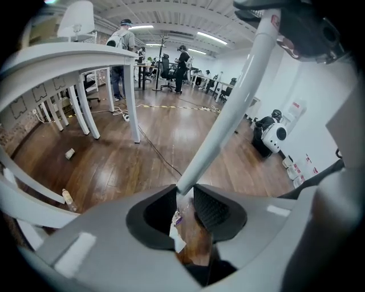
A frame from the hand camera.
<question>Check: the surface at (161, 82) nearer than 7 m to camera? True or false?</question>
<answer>True.</answer>
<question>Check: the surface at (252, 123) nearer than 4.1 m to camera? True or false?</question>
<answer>True.</answer>
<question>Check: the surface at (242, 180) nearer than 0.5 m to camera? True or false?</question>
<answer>False.</answer>
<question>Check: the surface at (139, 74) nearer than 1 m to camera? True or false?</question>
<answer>False.</answer>
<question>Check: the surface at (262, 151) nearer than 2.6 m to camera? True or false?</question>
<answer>True.</answer>
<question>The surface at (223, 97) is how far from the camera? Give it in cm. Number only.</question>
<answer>344.8</answer>
